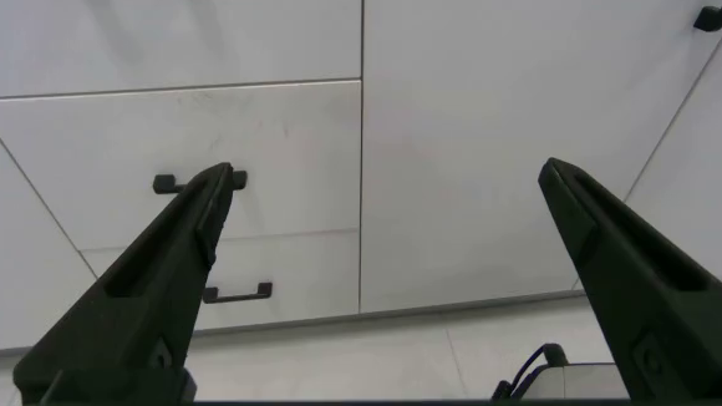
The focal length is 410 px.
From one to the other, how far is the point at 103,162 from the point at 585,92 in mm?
547

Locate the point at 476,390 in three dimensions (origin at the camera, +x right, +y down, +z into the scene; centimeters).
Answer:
(20.4, 33.3, 72.6)

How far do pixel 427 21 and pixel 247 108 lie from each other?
200mm

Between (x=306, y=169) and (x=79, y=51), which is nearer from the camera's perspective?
(x=79, y=51)

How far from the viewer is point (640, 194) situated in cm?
59.2

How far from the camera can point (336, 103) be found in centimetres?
43.1

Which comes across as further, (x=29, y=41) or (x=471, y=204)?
(x=471, y=204)

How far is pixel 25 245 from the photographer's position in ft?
1.698

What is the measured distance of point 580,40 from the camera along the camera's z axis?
42.0 centimetres

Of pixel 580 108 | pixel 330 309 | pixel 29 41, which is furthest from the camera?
pixel 330 309

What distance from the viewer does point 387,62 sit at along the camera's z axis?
0.409 metres

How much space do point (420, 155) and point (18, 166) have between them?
0.448 m

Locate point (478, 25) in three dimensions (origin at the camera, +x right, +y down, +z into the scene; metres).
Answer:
(0.114, -0.173, 0.396)

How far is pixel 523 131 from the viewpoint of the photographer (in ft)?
1.597

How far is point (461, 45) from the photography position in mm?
407

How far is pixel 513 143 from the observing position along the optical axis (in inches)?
19.59

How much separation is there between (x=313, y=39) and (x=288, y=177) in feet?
0.545

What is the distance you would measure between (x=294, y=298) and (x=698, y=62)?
606 mm

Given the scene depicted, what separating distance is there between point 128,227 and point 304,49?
32.3cm

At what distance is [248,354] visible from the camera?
0.752 meters

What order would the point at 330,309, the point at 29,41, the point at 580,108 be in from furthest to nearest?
the point at 330,309, the point at 580,108, the point at 29,41

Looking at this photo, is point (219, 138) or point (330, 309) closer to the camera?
point (219, 138)

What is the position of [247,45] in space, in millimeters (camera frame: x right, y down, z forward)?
(-108, -148, 383)
